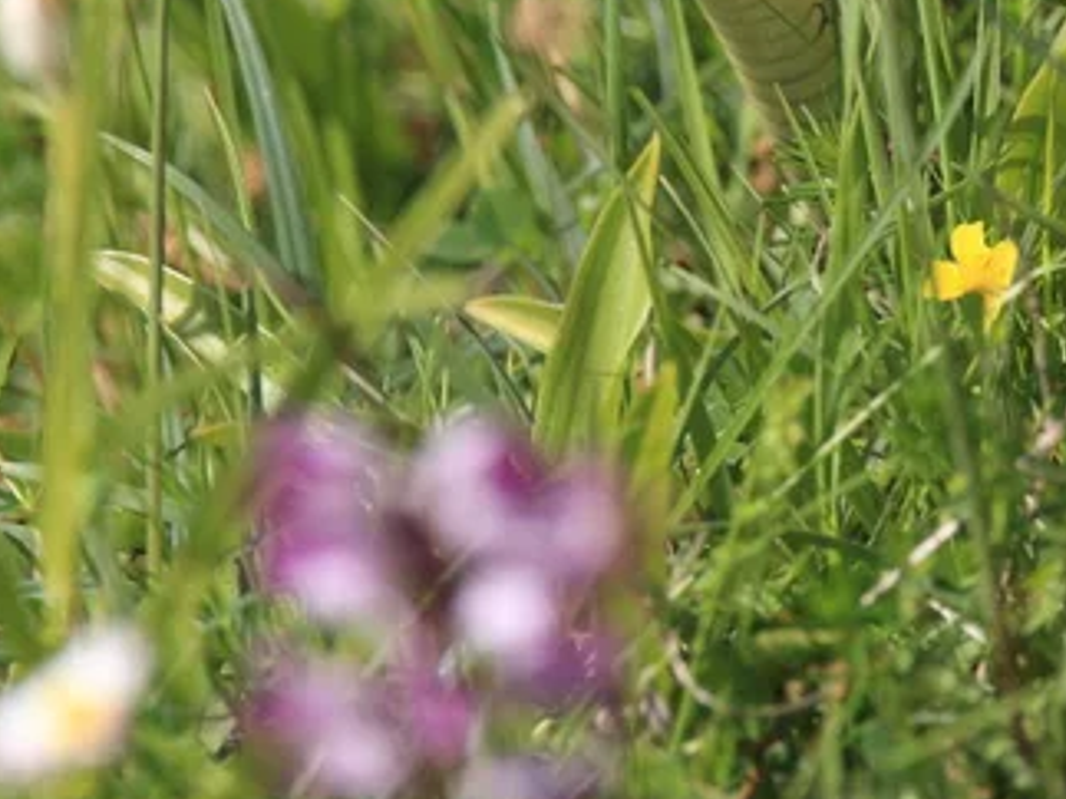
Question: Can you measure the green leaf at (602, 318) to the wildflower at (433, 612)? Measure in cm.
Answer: ~8.0 cm

